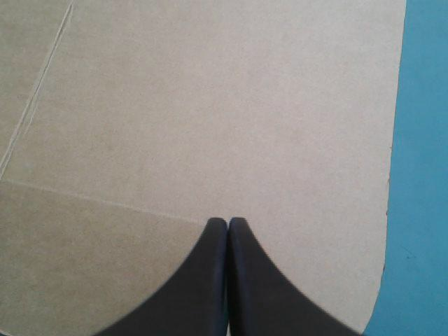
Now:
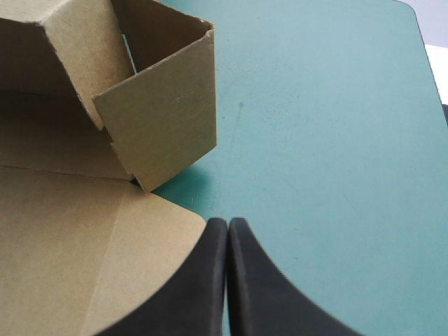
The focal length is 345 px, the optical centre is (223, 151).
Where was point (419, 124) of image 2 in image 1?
out of view
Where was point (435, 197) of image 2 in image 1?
out of view
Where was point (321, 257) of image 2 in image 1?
[424, 169]
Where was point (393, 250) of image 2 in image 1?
out of view
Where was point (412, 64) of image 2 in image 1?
out of view
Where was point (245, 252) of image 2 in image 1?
on the gripper
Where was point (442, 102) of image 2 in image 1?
out of view
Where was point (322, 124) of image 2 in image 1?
out of view
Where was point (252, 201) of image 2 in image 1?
[322, 85]
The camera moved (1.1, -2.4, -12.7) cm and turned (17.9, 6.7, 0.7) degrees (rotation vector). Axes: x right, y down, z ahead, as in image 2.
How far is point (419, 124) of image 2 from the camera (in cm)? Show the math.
In image 1: out of view, so can't triangulate
Depth ≈ 52.0 cm
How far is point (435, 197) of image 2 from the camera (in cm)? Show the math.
In image 1: out of view, so can't triangulate
Depth ≈ 44.9 cm
